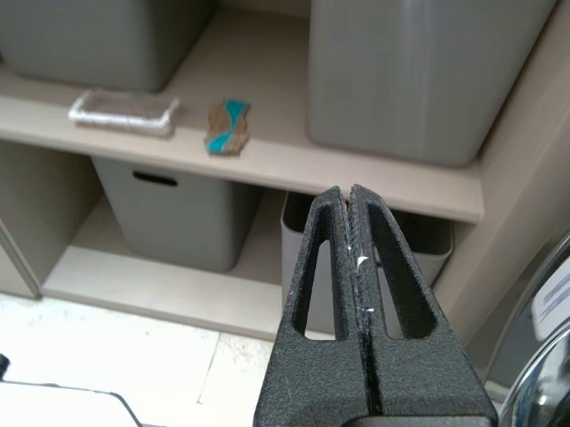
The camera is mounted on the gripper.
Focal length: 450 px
The spot at (72, 191) vs the spot at (413, 200): is the first one farther from the camera? (Y/N)
=> Y.
The spot at (206, 83) — depth?
=> 70.9 centimeters.
Are the camera and the spot at (448, 279) separated by more than 100 centimeters? (Y/N)
=> N.
Give the depth of the spot at (60, 292) relative to the camera.
=> 93.0 centimeters.
